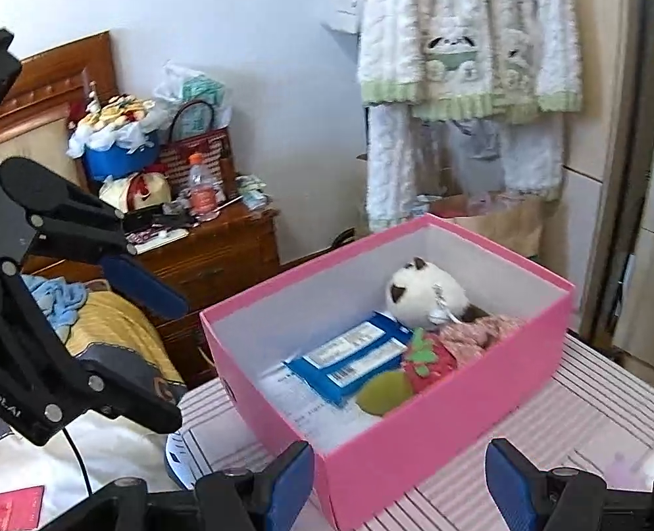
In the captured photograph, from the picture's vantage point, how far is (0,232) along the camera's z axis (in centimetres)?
18.6

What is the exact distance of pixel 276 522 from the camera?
9.2cm

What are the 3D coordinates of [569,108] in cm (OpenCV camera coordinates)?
(56.5, -40.3, 104.5)

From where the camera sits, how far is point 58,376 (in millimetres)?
168

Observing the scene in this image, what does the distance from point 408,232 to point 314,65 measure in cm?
117.3

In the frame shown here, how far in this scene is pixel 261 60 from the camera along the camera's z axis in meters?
1.443

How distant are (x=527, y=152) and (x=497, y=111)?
25.7 centimetres

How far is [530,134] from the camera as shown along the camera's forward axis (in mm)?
1214

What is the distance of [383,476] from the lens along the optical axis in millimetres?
330

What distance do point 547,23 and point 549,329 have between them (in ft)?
3.048

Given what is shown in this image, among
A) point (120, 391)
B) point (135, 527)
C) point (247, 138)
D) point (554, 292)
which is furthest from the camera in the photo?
point (247, 138)

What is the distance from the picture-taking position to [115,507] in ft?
0.260

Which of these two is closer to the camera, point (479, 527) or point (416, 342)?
point (479, 527)

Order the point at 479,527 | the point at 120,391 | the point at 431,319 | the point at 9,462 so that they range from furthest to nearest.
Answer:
1. the point at 9,462
2. the point at 431,319
3. the point at 479,527
4. the point at 120,391

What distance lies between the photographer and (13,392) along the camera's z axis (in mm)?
146

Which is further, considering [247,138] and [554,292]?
[247,138]

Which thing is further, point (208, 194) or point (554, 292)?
point (208, 194)

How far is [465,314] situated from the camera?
1.671 ft

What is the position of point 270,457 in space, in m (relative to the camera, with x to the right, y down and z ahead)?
(-0.054, 0.169, 0.414)

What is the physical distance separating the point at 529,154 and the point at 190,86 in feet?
3.100

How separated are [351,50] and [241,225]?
755mm

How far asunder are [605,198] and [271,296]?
112.2 centimetres

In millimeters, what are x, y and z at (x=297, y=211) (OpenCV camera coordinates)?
(-107, -192, 1733)
